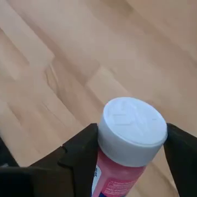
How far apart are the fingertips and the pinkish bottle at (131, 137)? 23 mm
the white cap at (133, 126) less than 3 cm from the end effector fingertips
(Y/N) Y
